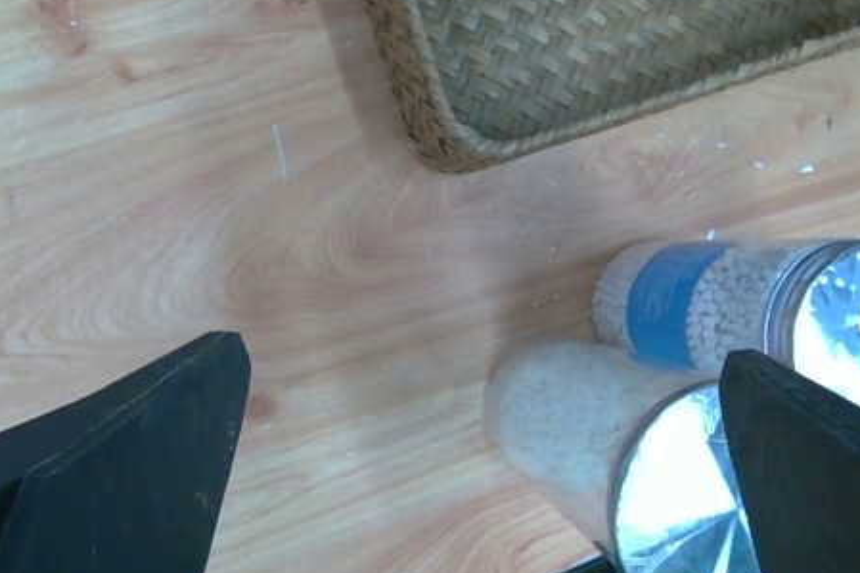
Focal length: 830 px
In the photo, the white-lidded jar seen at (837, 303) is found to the right of the gripper.
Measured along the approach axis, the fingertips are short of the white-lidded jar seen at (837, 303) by 56 millimetres.
